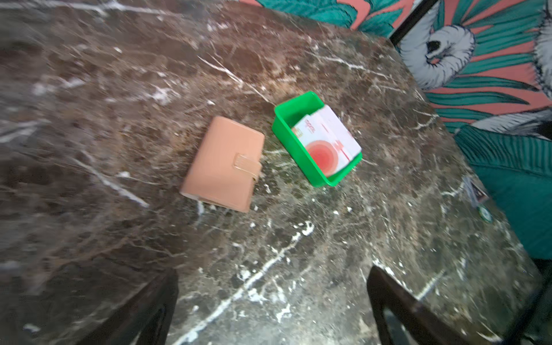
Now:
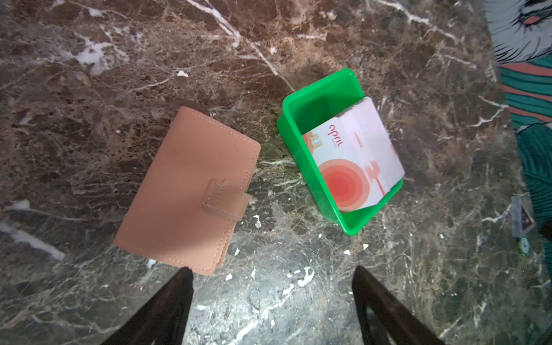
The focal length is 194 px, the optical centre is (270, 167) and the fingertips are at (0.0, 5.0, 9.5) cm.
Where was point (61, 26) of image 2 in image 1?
[144, 81]
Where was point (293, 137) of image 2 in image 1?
[284, 130]
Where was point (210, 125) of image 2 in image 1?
[233, 124]
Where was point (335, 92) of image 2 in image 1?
[306, 107]
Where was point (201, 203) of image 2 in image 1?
[232, 166]
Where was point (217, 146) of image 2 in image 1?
[238, 135]
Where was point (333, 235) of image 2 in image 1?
[323, 200]
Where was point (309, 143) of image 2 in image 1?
[295, 134]
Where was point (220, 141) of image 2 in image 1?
[240, 132]
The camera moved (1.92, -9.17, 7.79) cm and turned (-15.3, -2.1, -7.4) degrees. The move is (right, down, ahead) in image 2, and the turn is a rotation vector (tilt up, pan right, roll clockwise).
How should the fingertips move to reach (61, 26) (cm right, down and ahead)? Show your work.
Match in image 1: (144, 81)
Lens distortion: small
With the camera's turn undone = (144, 81) rotated by (15.3, 2.1, 7.4) degrees = (149, -7)
Parallax in x = 149 - 61 = 88 px
Pixels from centre = 149 - 270 = -121 px
Depth = (focal length * move right - pixels from centre * move ahead) / parallax = (194 * 1.92 - (-121) * 7.79) / 88 = (372.48 - (-942.59)) / 88 = 1315.07 / 88 = 14.9 cm
Right of the camera ≈ -16.1 cm
Down from the camera ≈ -10.2 cm
Offset = (right, down, depth) - fingertips = (-16.1, -10.2, 14.9) - (0.0, 5.0, 9.5) = (-16.1, -15.2, 5.4) cm
Between the fingers? no
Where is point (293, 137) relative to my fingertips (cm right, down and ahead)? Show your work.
Match in image 1: (284, 130)
Lens distortion: small
With the camera's turn undone = (284, 130) rotated by (15.3, 2.1, 7.4) degrees = (302, 75)
Parallax in y = 75 - 137 = -62 px
Pixels from centre = 75 - 167 = -92 px
Depth = (focal length * move down - pixels from centre * move ahead) / parallax = (194 * (-9.17) - (-92) * 7.79) / (-62) = (-1778.98 - (-716.68)) / (-62) = -1062.3 / (-62) = 17.1 cm
Right of the camera = (x - centre x) * depth / focal length = (293 - 270) * 17.1 / 194 = 2.0 cm
Down from the camera = (y - centre y) * depth / focal length = (137 - 167) * 17.1 / 194 = -2.6 cm
Offset = (right, down, depth) - fingertips = (2.0, -2.6, 17.1) - (0.0, 5.0, 9.5) = (2.0, -7.6, 7.6) cm
Between the fingers? no
